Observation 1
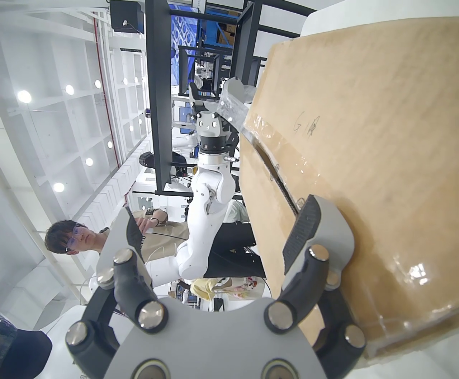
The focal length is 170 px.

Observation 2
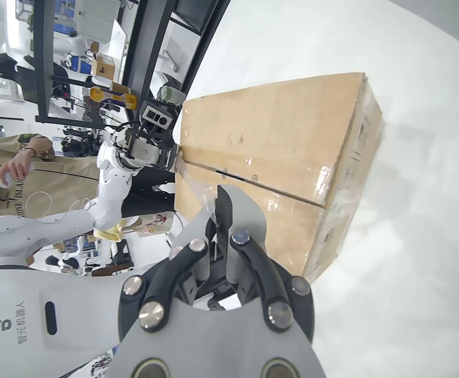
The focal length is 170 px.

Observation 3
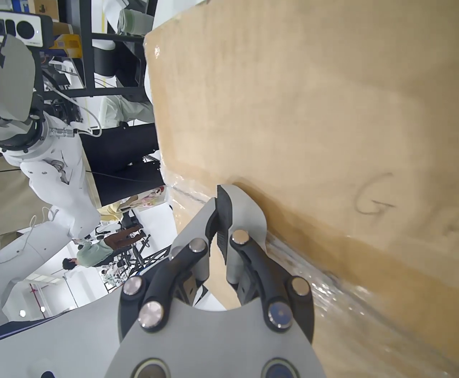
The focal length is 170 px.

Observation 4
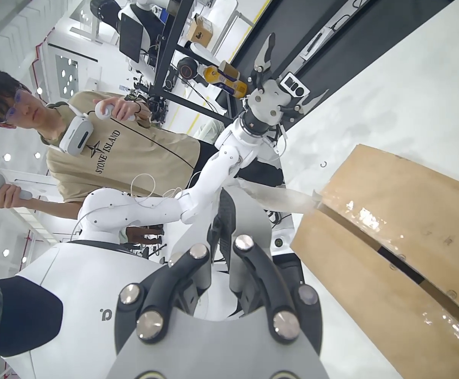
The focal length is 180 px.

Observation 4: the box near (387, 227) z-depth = 257 mm
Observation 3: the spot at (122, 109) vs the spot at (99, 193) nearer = the spot at (99, 193)
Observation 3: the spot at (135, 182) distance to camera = 827 mm
